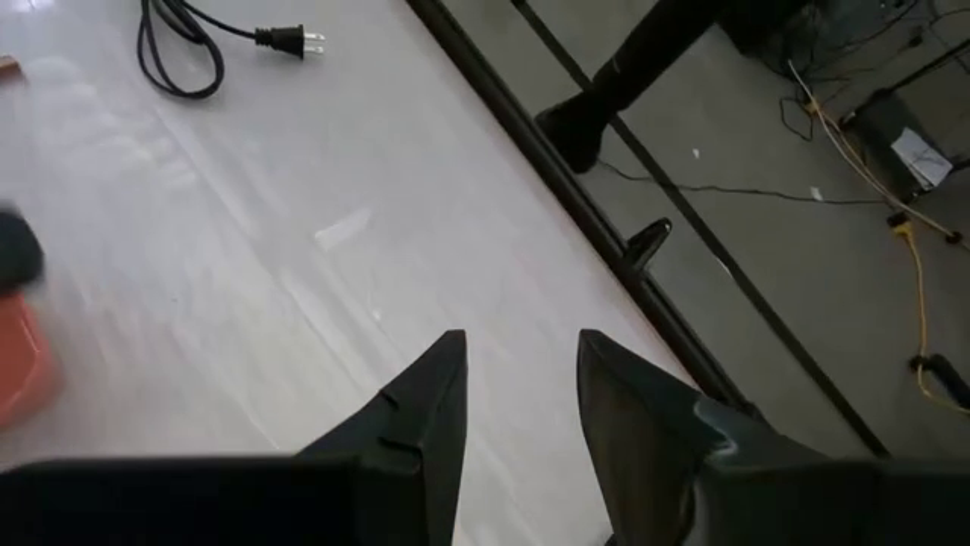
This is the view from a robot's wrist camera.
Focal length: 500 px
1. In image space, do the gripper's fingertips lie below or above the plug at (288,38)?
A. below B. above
A. below
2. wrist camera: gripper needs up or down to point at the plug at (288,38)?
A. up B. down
A. up
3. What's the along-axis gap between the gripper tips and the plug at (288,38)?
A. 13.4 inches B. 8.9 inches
A. 13.4 inches
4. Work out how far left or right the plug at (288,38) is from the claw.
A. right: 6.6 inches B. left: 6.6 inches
B. left: 6.6 inches
